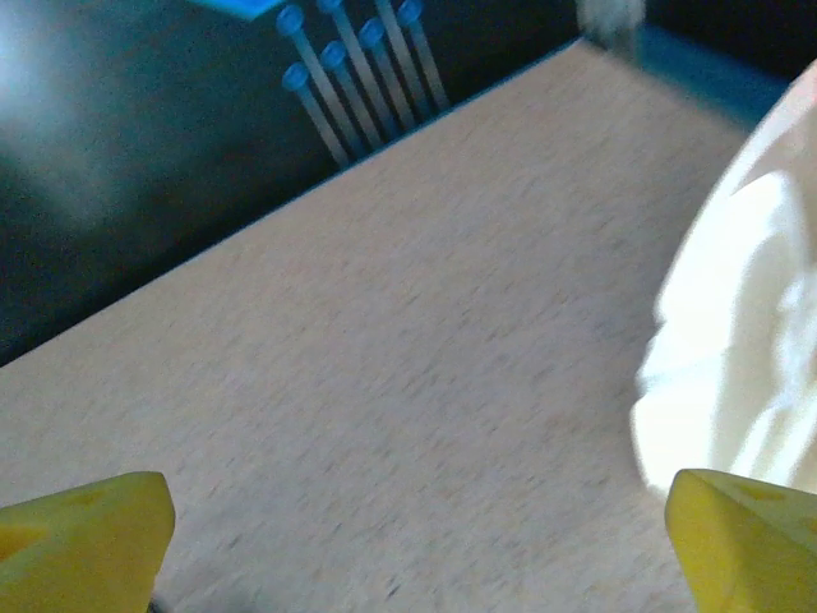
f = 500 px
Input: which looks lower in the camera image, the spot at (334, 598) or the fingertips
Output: The spot at (334, 598).
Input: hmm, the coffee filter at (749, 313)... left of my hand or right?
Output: Right.
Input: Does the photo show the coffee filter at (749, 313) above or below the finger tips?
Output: Above.
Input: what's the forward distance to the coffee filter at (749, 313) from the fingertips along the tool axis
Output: 7 centimeters.
